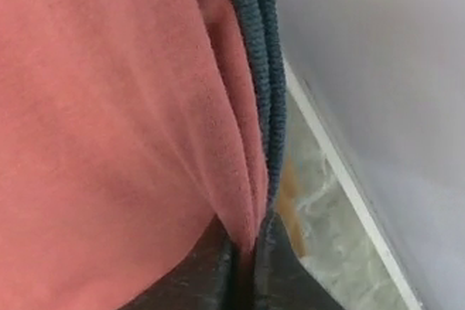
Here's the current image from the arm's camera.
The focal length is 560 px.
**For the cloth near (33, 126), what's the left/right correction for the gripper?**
Seen from the wrist camera, the cloth near (33, 126) is offset from the fingertips by 6.9 centimeters to the left.

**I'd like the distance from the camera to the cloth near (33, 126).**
The depth of the cloth near (33, 126) is 17.3 centimeters.

